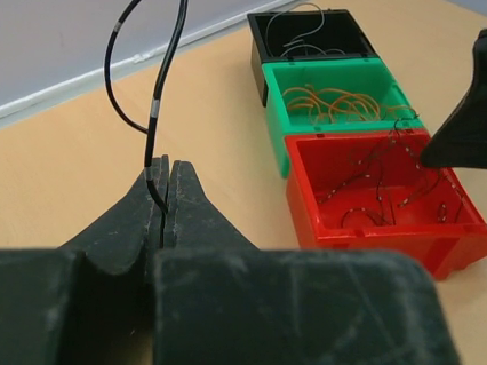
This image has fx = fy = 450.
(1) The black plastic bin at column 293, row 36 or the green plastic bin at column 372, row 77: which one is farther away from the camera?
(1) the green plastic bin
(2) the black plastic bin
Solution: 2
